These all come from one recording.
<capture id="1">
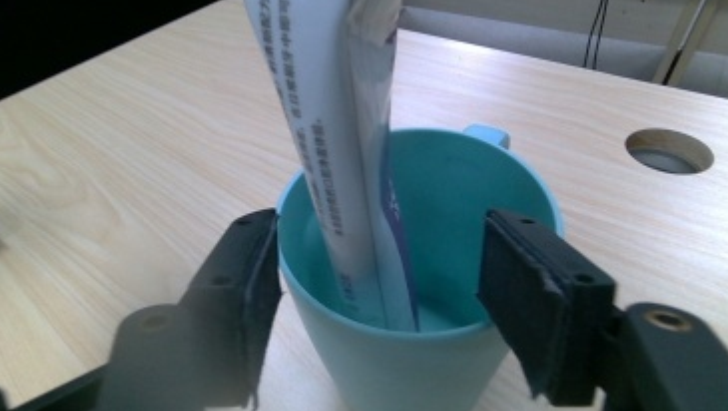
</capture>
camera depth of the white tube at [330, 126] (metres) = 0.087
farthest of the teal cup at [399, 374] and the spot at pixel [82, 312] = spot at pixel [82, 312]
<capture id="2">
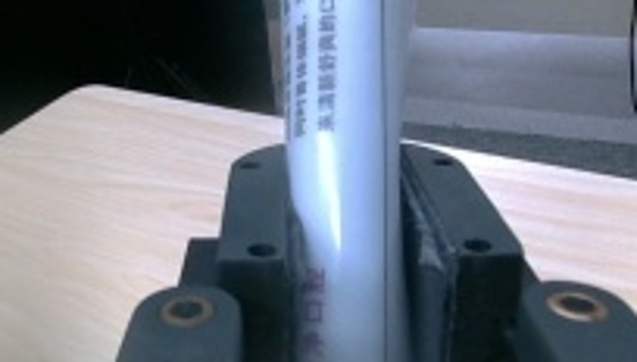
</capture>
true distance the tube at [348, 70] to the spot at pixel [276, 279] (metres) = 0.027
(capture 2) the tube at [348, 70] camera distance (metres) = 0.085
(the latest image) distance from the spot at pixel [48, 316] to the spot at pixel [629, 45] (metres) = 1.261
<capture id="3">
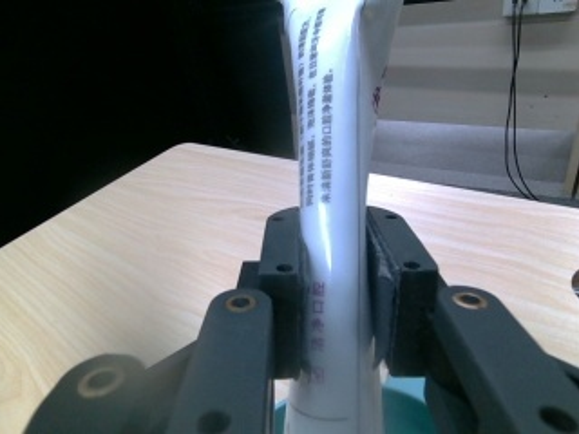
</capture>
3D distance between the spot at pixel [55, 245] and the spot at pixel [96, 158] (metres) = 0.709
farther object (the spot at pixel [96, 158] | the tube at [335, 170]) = spot at pixel [96, 158]
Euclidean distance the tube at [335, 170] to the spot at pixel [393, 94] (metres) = 1.439
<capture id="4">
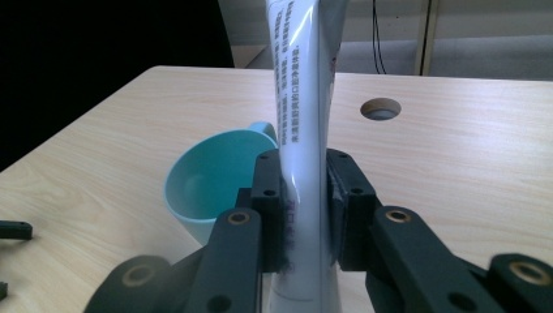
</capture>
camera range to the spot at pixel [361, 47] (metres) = 1.418
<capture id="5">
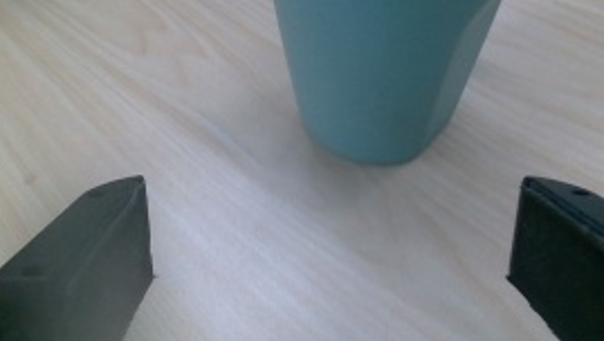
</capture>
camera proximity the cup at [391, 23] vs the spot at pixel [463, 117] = cup at [391, 23]
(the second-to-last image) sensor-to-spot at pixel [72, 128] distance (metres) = 0.537
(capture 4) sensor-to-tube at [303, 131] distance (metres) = 0.084
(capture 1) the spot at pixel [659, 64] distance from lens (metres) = 1.254
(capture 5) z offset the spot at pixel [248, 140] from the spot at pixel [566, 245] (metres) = 0.146
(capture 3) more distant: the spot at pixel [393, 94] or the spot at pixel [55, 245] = spot at pixel [393, 94]
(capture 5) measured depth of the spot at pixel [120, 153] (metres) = 0.229
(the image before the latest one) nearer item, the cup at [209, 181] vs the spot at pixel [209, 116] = cup at [209, 181]
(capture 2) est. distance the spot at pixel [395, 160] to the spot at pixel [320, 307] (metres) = 0.021
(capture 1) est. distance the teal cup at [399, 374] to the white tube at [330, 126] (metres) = 0.074
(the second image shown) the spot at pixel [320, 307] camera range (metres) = 0.085
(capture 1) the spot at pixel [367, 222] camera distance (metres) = 0.106
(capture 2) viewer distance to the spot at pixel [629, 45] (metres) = 1.327
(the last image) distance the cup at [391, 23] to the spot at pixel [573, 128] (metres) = 0.125
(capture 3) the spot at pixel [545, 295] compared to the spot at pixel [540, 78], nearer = spot at pixel [545, 295]
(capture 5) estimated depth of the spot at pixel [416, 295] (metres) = 0.180
